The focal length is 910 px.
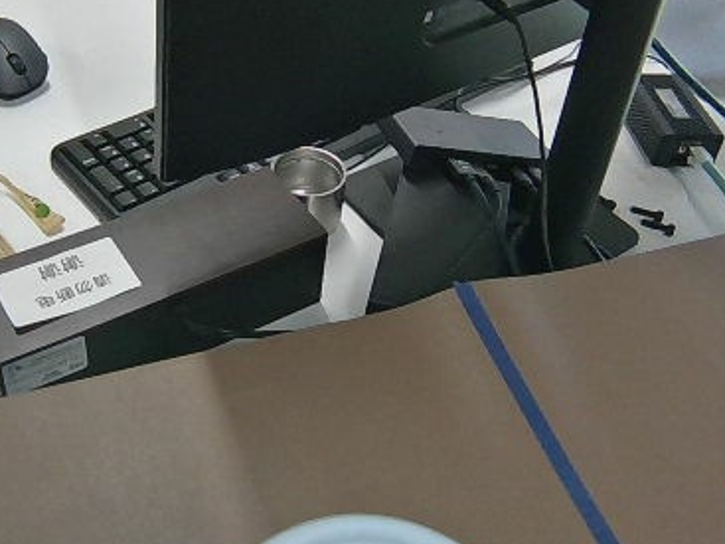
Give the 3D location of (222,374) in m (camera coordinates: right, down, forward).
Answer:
(-0.073, 0.053, 0.474)

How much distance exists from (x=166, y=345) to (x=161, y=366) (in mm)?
107

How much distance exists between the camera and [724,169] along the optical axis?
0.81 m

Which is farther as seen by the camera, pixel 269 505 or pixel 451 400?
pixel 451 400

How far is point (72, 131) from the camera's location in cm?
75.5

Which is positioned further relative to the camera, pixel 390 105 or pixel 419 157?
pixel 419 157

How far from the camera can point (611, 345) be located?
0.52m

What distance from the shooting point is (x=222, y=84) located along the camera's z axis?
19.22 inches

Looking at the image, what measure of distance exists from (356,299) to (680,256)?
8.60 inches

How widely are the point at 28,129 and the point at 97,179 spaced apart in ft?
0.35

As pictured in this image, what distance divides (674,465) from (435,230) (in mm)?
250

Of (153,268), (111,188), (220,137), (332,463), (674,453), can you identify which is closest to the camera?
(332,463)

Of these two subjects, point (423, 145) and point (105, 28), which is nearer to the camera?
point (423, 145)

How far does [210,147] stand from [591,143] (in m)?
0.25

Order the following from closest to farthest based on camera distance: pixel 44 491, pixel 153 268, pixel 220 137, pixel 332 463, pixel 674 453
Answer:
pixel 44 491, pixel 332 463, pixel 674 453, pixel 220 137, pixel 153 268

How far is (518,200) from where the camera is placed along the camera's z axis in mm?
704

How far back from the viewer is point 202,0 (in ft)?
1.44

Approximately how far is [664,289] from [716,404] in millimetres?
80

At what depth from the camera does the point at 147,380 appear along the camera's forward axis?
466mm

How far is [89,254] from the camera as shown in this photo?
57.0 centimetres

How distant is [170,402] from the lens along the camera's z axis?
458 millimetres

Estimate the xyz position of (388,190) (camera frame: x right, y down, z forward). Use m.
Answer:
(0.020, -0.065, 0.734)

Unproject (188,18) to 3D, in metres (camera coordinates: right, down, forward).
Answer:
(-0.087, -0.126, 0.444)
